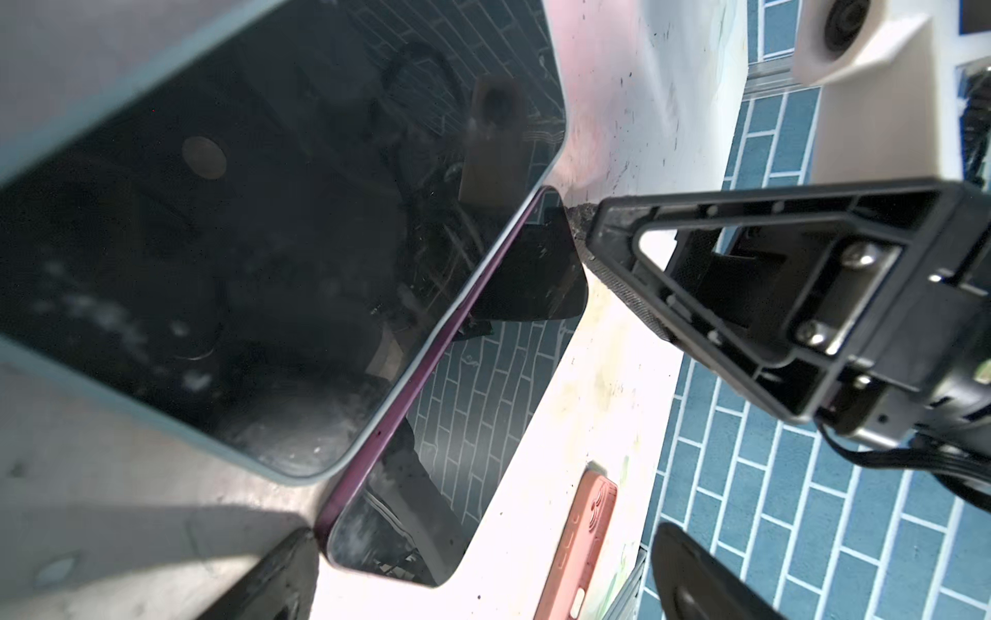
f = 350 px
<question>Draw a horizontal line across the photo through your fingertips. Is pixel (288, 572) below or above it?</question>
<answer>below</answer>
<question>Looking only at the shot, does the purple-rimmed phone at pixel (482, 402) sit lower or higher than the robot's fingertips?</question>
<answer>higher</answer>
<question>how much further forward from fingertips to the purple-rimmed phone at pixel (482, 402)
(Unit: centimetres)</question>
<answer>5 cm</answer>
